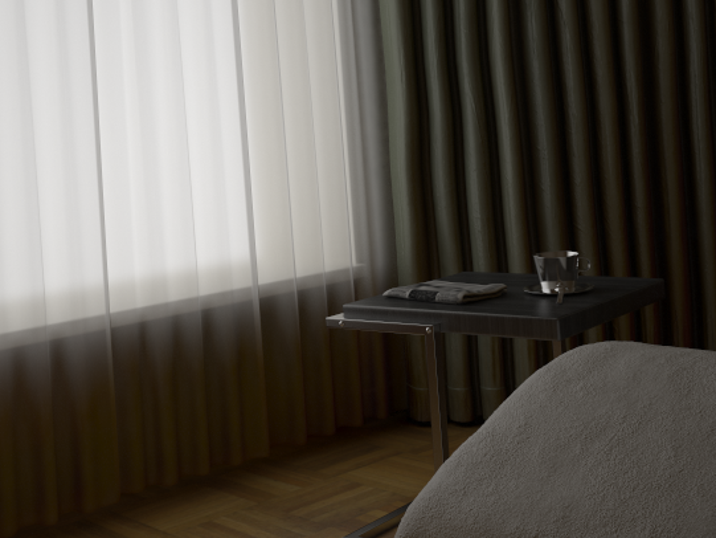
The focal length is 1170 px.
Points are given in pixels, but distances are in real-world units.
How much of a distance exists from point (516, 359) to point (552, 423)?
5.43 ft

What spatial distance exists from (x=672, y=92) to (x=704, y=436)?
1962 mm

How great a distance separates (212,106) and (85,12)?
434mm

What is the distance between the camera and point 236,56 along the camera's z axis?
10.1 ft

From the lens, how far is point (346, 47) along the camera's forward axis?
3399 millimetres

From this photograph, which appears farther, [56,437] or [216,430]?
[216,430]

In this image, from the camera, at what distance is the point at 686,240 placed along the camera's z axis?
11.5 ft

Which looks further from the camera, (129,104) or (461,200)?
(461,200)

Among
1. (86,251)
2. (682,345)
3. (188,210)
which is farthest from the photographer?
(682,345)

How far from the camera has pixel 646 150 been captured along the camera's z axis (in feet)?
11.3

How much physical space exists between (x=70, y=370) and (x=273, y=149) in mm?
825

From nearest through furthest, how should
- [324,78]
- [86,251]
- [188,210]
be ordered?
[86,251] → [188,210] → [324,78]

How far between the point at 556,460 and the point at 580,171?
1.79m

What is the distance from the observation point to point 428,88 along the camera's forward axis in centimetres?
342

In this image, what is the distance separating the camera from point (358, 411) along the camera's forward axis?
344 centimetres

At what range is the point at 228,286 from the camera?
3.08 meters

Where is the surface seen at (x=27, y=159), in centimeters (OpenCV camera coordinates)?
(-76, -25, 266)

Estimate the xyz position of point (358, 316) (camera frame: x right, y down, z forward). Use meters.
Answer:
(0.00, 0.10, 2.56)

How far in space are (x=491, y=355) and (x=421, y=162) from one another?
591 mm

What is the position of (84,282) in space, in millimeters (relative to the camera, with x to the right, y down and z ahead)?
(-652, 34, 2787)

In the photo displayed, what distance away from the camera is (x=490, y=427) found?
187 centimetres

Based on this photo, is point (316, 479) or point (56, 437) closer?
point (56, 437)

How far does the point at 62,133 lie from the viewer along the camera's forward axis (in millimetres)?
2722
